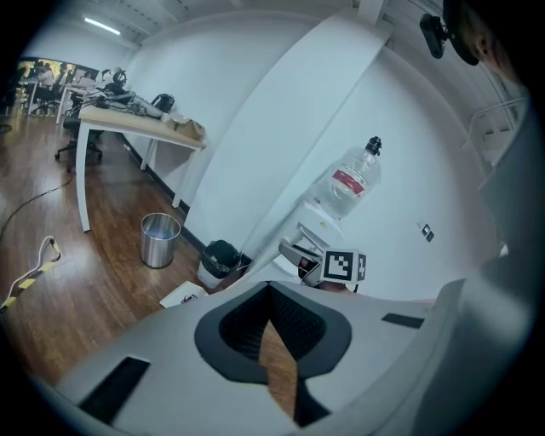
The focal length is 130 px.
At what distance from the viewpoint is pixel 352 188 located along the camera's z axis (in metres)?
0.639

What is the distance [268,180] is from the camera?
0.758 m

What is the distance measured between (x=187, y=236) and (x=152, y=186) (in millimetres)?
892

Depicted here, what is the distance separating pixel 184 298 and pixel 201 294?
11.1 cm

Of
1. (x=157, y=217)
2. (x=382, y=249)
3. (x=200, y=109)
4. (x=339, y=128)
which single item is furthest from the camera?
(x=200, y=109)

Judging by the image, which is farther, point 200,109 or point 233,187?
point 200,109

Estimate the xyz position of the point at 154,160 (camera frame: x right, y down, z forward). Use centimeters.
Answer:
(-148.7, -69.9, 126.3)

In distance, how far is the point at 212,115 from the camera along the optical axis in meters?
0.979

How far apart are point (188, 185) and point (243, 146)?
0.822m

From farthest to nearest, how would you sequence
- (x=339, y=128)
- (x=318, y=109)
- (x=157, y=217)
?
(x=339, y=128), (x=157, y=217), (x=318, y=109)

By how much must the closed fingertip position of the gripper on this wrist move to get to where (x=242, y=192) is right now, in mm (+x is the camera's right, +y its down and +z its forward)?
(-182, -198, 703)

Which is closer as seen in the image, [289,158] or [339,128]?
[289,158]

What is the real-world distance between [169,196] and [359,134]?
1973mm

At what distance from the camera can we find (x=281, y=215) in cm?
102.5

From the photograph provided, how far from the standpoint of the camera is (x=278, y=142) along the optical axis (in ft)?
2.280

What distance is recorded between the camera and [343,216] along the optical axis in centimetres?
75.6

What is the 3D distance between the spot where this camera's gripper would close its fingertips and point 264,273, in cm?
81.8

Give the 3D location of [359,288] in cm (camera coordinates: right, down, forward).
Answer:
(88.7, 72.7, 100.1)

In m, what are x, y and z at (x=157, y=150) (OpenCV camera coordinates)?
(-1.408, -0.812, 1.220)

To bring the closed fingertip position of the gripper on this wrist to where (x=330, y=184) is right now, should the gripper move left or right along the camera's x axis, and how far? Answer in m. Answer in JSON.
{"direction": "right", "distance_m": 0.354}

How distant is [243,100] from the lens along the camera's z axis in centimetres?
88.8

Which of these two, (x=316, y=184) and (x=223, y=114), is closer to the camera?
(x=316, y=184)

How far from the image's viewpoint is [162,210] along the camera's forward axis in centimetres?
106.6

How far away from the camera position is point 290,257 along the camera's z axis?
292mm

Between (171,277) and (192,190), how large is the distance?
85.1cm

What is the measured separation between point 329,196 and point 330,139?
0.476 m

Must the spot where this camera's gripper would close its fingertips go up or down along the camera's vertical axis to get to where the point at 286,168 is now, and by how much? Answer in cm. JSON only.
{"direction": "up", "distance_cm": 32.2}
